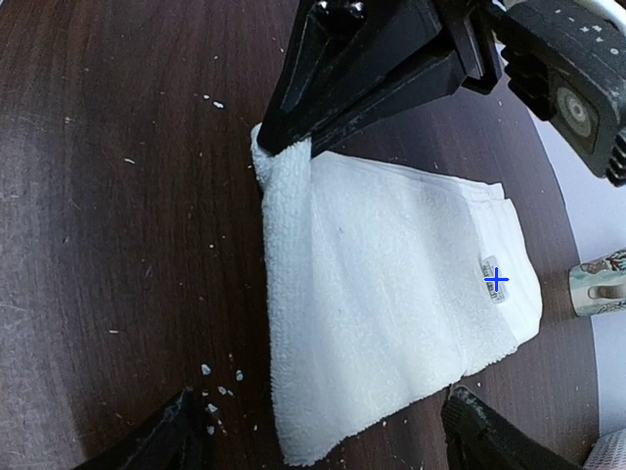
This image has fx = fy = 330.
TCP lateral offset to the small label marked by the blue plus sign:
12.5 cm to the right.
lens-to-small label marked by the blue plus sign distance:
21.1 cm.
